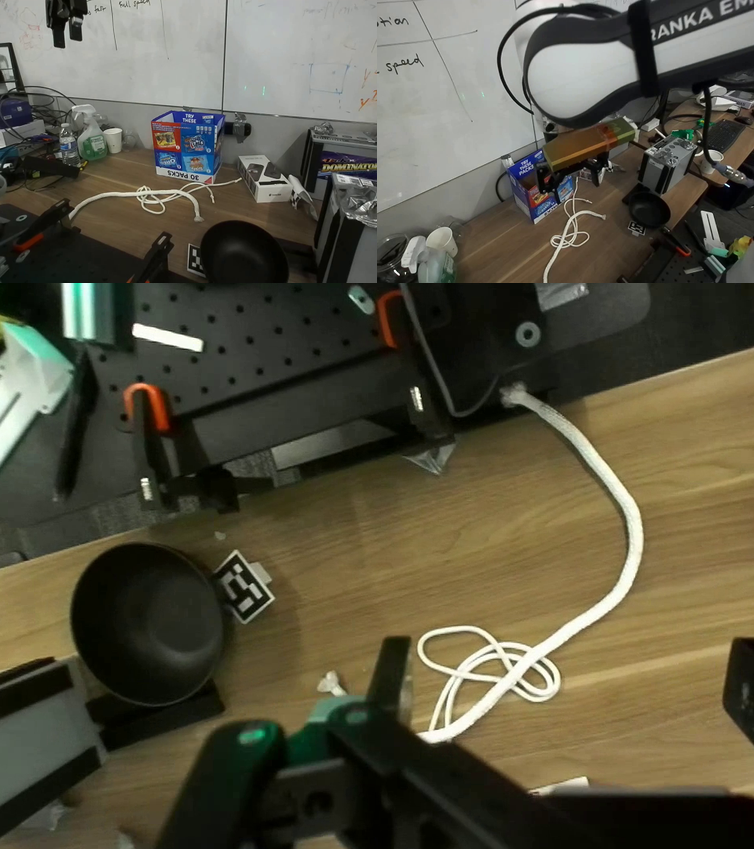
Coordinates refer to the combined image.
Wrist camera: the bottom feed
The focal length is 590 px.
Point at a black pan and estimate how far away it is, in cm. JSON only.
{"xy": [148, 626], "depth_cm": 66.6}
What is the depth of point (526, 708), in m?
0.653
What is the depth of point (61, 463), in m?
0.544
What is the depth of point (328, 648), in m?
0.662
